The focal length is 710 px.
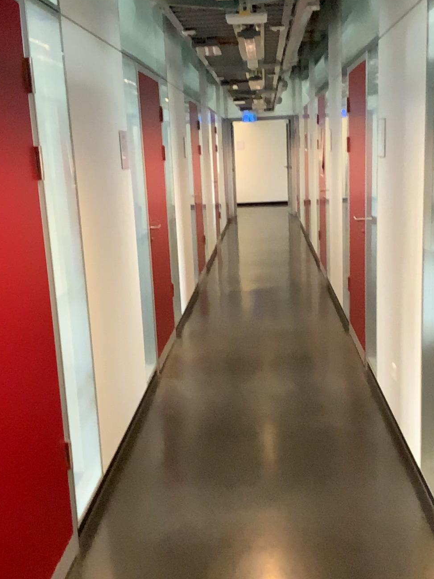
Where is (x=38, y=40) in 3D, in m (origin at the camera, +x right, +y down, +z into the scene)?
(-0.70, -0.97, 2.82)

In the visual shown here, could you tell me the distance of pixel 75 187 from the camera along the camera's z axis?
10.6 ft

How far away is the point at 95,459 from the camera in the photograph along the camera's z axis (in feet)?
11.0

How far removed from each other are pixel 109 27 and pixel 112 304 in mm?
1485

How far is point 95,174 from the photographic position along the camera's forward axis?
137 inches

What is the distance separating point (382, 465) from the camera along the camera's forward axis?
353cm

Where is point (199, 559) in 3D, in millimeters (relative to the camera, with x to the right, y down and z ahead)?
(-70, 1069, 2801)

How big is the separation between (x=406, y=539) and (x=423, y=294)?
1.03m

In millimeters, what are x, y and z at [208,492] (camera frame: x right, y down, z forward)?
(-37, 963, 3359)

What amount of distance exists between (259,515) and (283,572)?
1.46 ft

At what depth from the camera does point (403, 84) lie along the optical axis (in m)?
3.28

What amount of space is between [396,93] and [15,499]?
2.47 m

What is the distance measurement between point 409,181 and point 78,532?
215 centimetres

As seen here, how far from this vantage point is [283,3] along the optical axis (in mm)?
3593

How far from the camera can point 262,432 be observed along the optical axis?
158 inches

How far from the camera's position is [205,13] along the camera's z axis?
12.9 ft

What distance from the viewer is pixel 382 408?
4.29 metres

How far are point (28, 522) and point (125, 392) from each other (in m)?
1.69
